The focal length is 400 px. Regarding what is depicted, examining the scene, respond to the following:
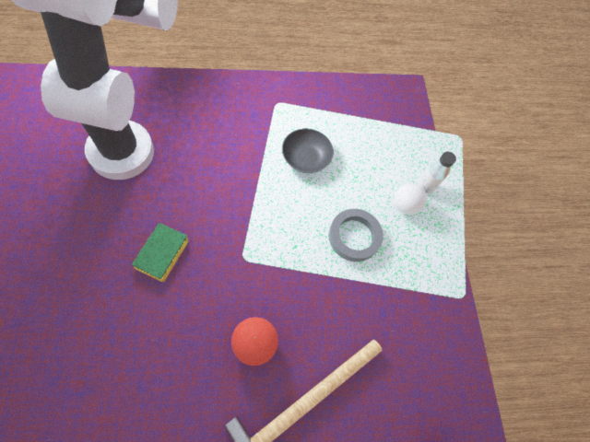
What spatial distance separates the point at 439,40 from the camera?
2.047 metres

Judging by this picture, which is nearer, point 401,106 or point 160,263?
point 160,263

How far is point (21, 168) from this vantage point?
85.6 cm

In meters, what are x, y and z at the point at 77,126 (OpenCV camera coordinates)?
(-0.489, -0.213, 0.909)

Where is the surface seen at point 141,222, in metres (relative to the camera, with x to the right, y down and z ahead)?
(-0.317, 0.003, 0.833)

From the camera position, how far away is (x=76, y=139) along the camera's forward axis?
89.5cm

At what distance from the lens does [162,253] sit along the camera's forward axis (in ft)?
2.561

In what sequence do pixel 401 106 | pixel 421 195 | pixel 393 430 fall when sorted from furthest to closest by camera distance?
pixel 401 106
pixel 421 195
pixel 393 430

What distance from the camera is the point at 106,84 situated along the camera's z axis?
2.195ft

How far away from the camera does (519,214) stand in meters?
1.681

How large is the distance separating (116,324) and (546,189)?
5.779 feet

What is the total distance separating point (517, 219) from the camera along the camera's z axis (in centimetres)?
166.9

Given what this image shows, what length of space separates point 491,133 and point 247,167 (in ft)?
4.573

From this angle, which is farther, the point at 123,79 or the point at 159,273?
the point at 159,273

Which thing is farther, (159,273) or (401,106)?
(401,106)

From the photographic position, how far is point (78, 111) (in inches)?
26.98

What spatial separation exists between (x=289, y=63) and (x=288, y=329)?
146.8cm

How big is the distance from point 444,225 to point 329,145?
31.2cm

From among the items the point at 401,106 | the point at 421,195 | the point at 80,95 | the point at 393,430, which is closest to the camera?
the point at 80,95

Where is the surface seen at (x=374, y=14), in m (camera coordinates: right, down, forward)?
(0.411, -1.066, 2.078)

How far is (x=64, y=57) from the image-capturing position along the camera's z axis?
24.70 inches

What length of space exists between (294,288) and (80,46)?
55.3cm

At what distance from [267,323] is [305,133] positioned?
446mm
